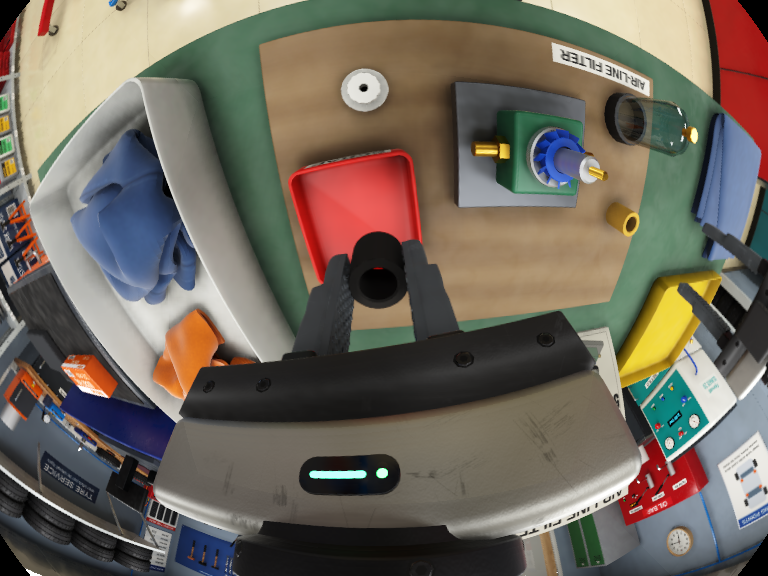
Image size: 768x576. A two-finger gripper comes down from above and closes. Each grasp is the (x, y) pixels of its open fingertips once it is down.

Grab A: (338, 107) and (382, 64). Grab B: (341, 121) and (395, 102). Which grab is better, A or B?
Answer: A

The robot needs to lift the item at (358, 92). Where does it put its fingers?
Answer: [[337, 101], [391, 79]]

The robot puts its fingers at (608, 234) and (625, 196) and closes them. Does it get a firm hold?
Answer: Yes

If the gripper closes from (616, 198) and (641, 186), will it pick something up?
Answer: No

